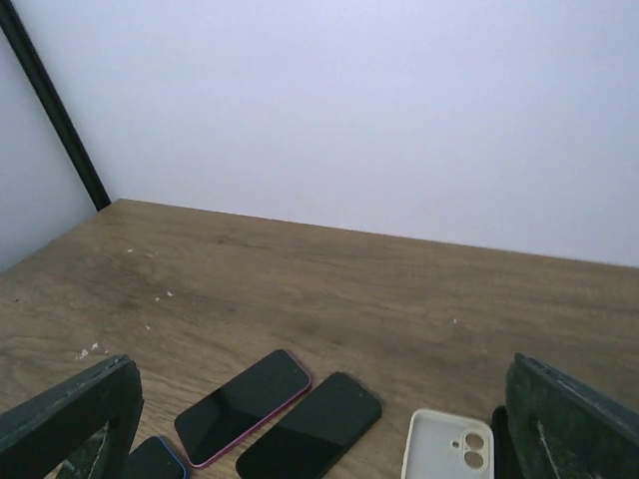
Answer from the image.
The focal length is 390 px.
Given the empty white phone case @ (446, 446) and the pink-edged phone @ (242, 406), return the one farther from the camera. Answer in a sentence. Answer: The farther one is the pink-edged phone.
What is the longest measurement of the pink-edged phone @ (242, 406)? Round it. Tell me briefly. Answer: around 15 cm
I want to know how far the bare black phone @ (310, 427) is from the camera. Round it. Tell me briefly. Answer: Roughly 39 cm.
